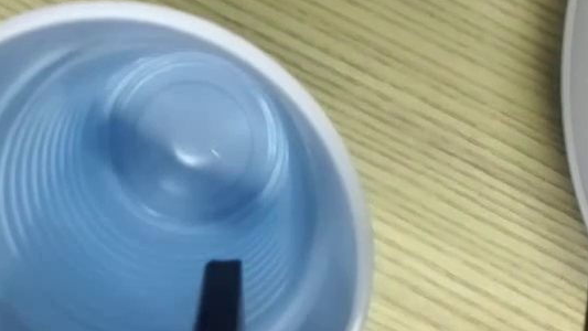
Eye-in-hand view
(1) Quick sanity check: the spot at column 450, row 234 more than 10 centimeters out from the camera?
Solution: Yes
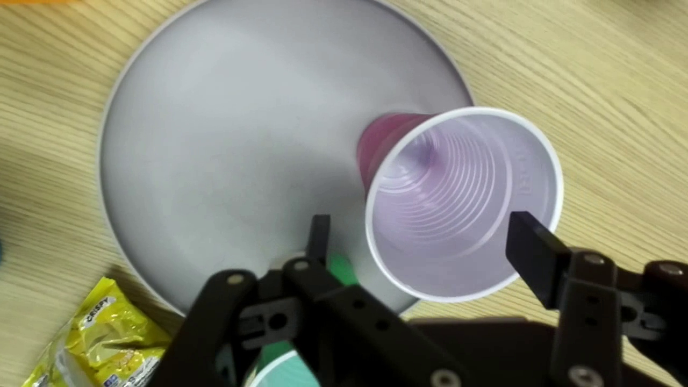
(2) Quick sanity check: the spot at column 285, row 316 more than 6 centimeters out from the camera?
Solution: Yes
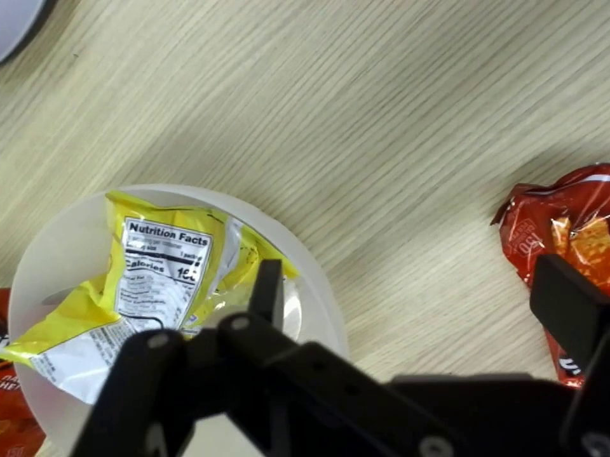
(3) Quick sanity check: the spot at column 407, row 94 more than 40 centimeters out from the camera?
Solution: No
